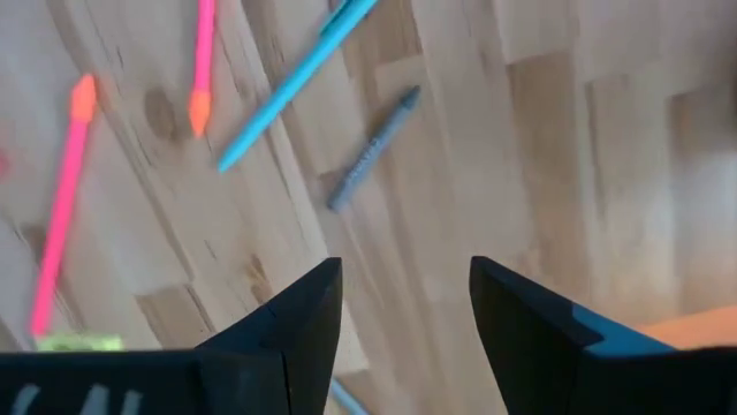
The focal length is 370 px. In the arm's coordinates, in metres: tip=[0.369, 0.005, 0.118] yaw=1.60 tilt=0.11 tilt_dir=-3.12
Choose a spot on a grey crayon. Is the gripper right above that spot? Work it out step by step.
Grey crayon: pixel (371, 150)
Spot straight below the gripper: (392, 186)
Gap right in the picture ~ -0.013 m
Gap up in the picture ~ 0.023 m
Picture right, in the arm's axes = (cos(yaw), sin(yaw)) = (cos(1.60), sin(1.60)) = (-0.029, 1.000)
Picture up, in the arm's axes = (-sin(yaw), cos(yaw)) = (-1.000, -0.029)
Move = gap right * picture right + gap up * picture up = -0.013 * (-0.029, 1.000) + 0.023 * (-1.000, -0.029) = (-0.023, -0.014) m
Target = tip + move = (0.369, 0.005) + (-0.023, -0.014) = (0.346, -0.009) m
Distance to move = sqrt((-0.023)**2 + (-0.014)**2) = 0.027 m
Lined up (within 0.02 m)? 0.027 >= 0.02, so no
